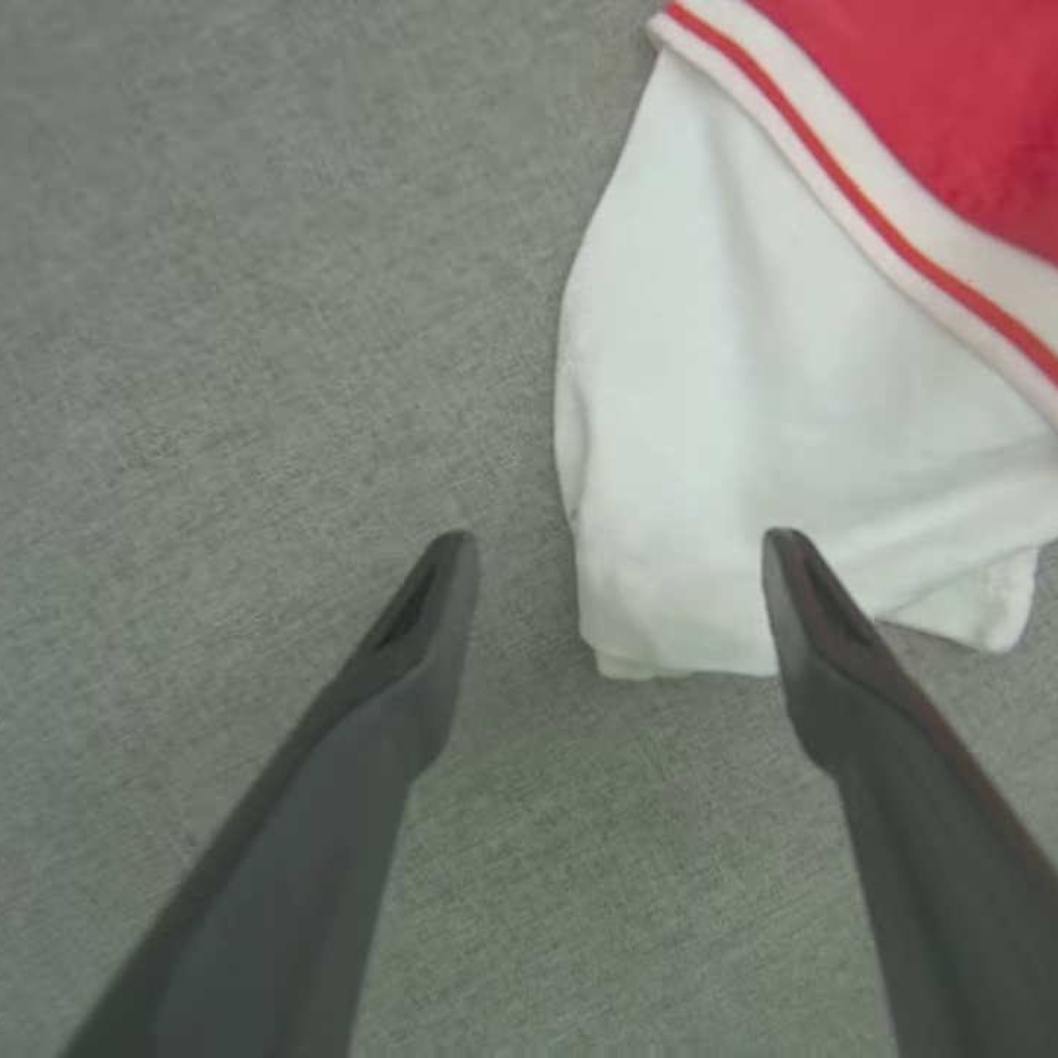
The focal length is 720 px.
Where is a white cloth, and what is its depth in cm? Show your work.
Position in the image: (772, 401)
Edge pixels: (579, 606), (897, 290)
Apparent span = √((897 - 579)² + (606 - 290)²) = 448 px
Actual span ≈ 9.1 cm
Distance = focal length · actual span / apparent span = 720 · 9.1 / 448 = 14.6 cm
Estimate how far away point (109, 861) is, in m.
0.148
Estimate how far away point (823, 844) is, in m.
0.158
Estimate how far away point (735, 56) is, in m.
0.142
